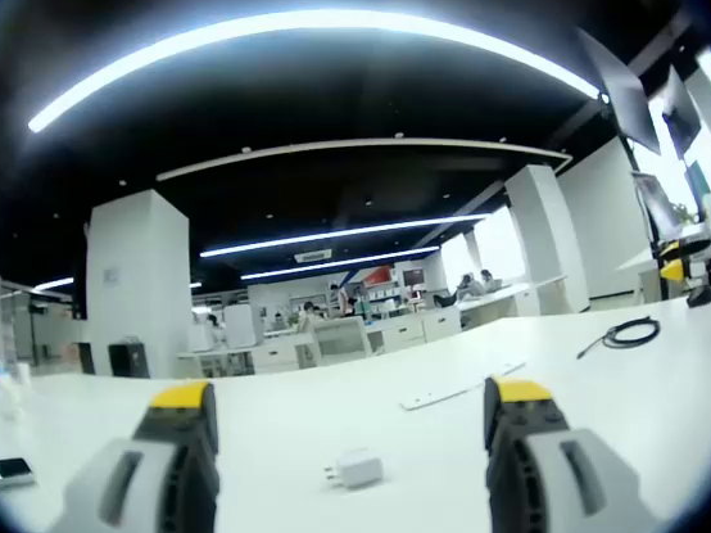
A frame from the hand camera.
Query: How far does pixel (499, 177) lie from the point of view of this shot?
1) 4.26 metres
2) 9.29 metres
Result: 1
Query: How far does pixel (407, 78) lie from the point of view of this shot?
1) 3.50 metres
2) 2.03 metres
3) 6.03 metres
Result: 2
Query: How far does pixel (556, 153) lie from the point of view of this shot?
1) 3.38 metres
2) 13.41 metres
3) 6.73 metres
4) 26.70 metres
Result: 1
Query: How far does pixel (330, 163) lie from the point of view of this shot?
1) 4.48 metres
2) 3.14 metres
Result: 2
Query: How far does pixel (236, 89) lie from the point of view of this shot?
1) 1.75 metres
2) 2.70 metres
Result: 1
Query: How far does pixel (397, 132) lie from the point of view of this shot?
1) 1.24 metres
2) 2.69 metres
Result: 2
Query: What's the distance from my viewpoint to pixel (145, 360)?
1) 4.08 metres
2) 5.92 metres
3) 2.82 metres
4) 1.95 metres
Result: 4
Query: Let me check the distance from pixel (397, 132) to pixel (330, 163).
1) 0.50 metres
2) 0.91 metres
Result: 2
